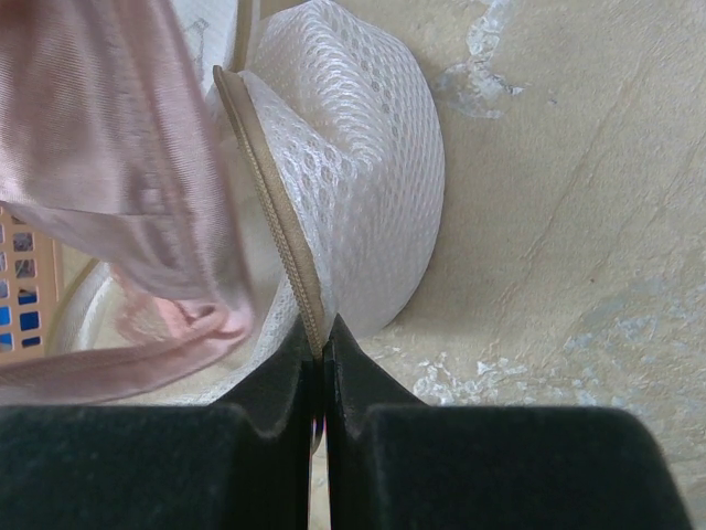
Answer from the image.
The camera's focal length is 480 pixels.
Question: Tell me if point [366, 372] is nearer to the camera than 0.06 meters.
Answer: no

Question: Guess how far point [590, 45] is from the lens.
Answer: ~168 millimeters

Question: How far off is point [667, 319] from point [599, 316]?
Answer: ~20 millimeters

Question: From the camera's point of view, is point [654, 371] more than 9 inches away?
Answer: no

